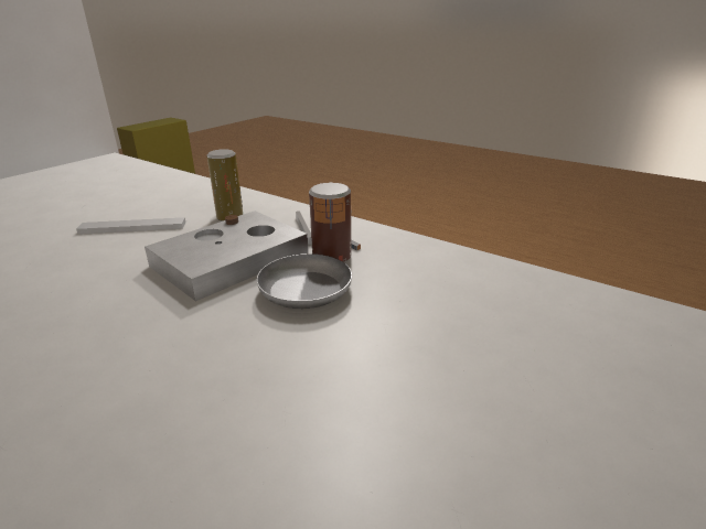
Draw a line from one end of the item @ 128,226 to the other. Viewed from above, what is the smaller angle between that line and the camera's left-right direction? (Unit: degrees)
7°

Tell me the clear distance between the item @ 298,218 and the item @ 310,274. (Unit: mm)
88 millimetres

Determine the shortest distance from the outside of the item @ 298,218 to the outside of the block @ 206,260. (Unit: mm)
21 millimetres

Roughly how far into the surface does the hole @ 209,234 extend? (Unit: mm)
9 millimetres

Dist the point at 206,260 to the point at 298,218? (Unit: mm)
249 millimetres

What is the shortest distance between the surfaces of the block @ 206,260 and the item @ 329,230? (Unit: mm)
12 millimetres

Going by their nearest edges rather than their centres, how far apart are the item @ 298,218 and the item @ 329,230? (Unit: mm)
29 millimetres

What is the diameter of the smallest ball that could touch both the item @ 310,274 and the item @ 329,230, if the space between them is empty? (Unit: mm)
11 millimetres

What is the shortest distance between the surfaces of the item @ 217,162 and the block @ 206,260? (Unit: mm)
55 millimetres

